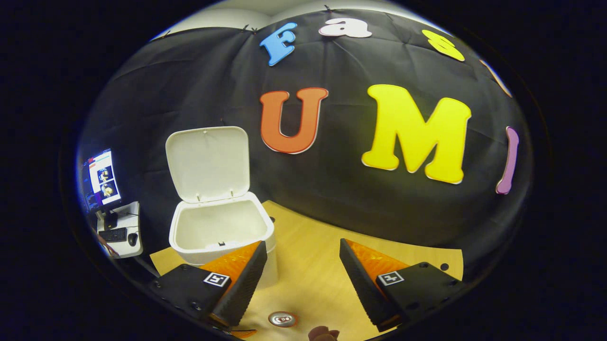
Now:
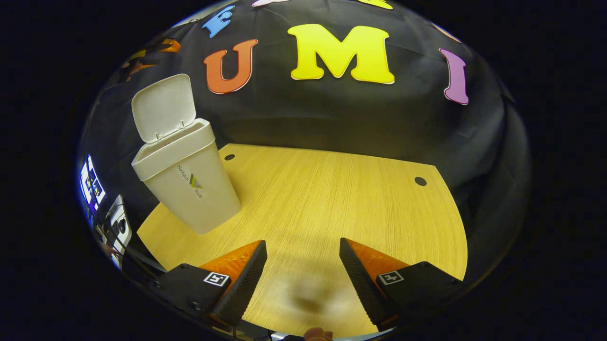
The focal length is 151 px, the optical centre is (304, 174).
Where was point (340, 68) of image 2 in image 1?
[417, 161]
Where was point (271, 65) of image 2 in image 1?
[341, 135]
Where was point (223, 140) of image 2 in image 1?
[264, 196]
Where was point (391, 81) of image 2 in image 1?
[459, 180]
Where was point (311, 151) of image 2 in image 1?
[356, 235]
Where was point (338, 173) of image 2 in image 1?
hidden
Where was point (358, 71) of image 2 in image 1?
[433, 167]
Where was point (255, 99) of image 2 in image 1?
[314, 171]
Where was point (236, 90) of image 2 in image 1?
[294, 153]
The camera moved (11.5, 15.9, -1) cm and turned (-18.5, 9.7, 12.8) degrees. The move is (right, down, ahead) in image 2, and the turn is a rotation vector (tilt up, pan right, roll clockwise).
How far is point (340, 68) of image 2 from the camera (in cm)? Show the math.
Match in image 1: (417, 161)
Lens distortion: too large to triangulate
Depth by eye: about 35.6 cm
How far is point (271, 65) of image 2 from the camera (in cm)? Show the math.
Match in image 1: (341, 135)
Lens distortion: too large to triangulate
Depth by eye: about 40.0 cm
